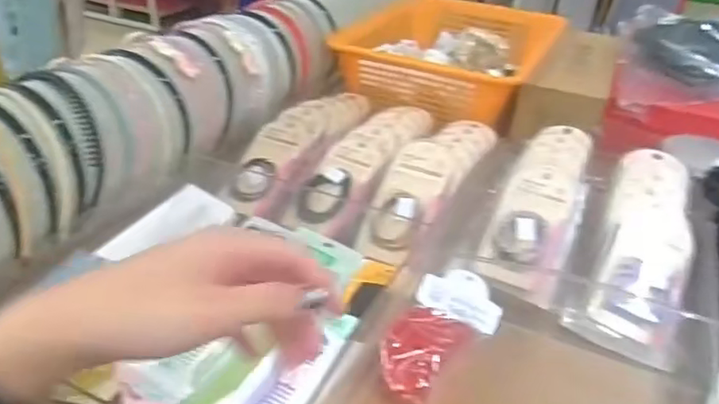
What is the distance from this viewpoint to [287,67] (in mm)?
839

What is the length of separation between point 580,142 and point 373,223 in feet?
0.99

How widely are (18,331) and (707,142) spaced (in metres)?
0.82

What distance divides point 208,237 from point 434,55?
0.85 meters

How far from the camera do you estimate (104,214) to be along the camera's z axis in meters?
0.59

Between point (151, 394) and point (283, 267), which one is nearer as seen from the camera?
point (283, 267)

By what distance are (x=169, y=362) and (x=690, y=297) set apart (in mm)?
477

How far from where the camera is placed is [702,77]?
0.85 metres

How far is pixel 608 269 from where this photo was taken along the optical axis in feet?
1.91

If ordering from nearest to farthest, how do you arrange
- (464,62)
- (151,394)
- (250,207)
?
(151,394) → (250,207) → (464,62)

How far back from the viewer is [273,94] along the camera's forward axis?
0.82 metres

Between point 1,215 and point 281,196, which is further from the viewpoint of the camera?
point 281,196

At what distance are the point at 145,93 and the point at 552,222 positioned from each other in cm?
41.9

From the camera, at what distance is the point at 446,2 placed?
1.14m

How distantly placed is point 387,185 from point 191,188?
21.2 centimetres

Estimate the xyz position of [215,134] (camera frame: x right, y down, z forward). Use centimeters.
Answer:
(-16.9, -8.0, 72.3)

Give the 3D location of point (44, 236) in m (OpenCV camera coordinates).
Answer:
(-0.271, 0.030, 0.529)

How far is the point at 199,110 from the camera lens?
26.58 inches

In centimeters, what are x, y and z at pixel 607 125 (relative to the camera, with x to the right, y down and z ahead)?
(31.9, -9.9, 80.9)

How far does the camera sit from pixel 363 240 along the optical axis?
643mm

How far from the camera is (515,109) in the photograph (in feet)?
2.83

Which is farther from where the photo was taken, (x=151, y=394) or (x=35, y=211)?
(x=35, y=211)

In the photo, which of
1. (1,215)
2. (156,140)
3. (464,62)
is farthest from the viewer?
(464,62)
